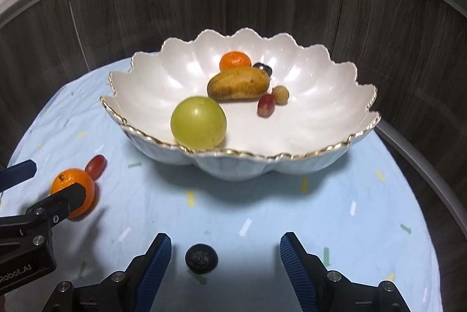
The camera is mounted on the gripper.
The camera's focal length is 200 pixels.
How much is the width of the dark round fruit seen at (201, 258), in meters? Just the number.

0.022

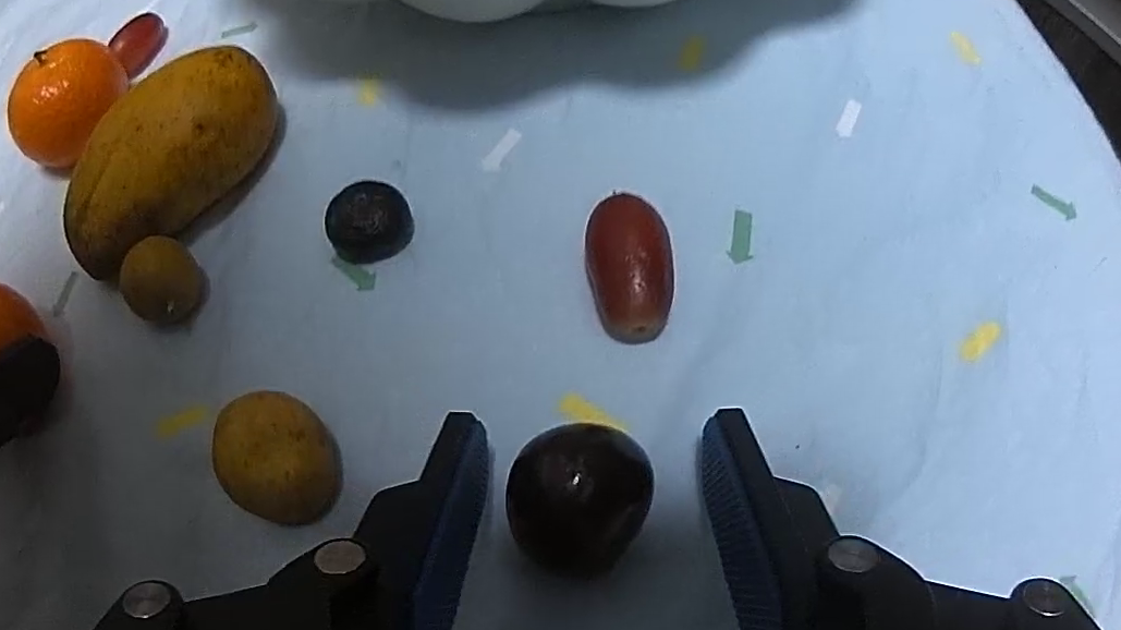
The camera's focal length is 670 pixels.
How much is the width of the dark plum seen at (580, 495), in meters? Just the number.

0.025

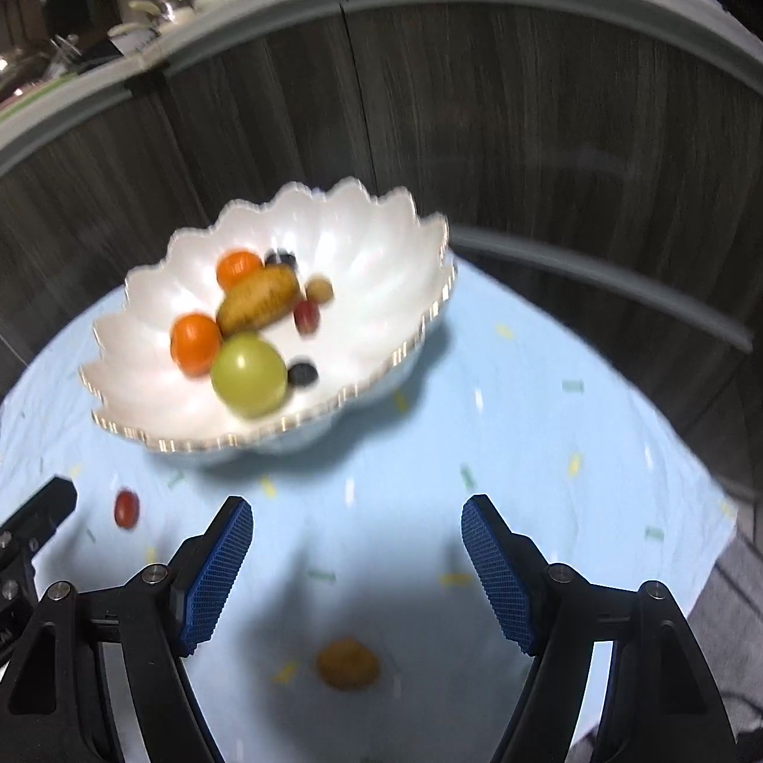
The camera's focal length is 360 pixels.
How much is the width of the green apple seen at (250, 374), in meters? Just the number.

0.046

